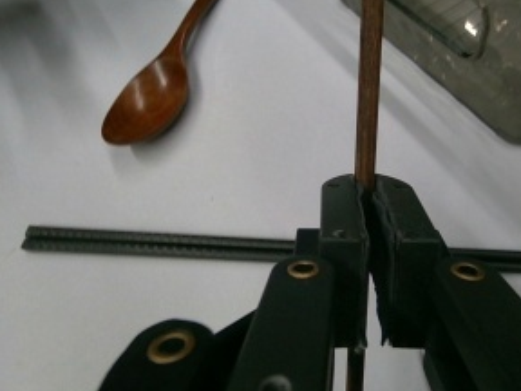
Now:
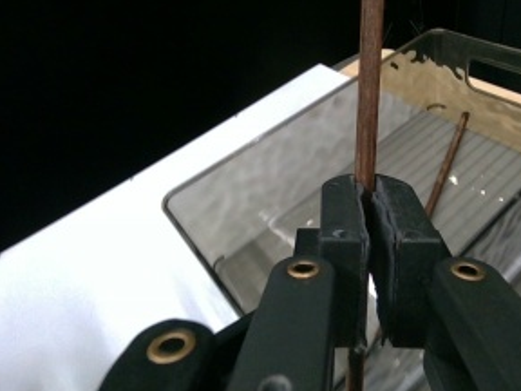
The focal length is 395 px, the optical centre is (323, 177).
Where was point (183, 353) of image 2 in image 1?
on the gripper
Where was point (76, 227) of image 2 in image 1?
out of view
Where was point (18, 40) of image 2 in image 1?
out of view
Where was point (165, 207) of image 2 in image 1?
out of view
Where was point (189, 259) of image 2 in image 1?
out of view
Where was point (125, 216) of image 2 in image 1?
out of view
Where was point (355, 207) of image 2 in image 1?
on the gripper
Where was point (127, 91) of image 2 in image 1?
out of view
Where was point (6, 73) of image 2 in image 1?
out of view
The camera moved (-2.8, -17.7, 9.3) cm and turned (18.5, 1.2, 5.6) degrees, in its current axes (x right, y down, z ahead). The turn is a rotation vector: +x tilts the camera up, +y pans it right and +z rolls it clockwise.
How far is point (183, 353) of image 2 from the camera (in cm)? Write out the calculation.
Match in image 1: it moves with the camera, so can't triangulate
Depth ~ 5.5 cm
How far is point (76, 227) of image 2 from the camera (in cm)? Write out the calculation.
Match in image 1: out of view, so can't triangulate
Depth ~ 35.4 cm
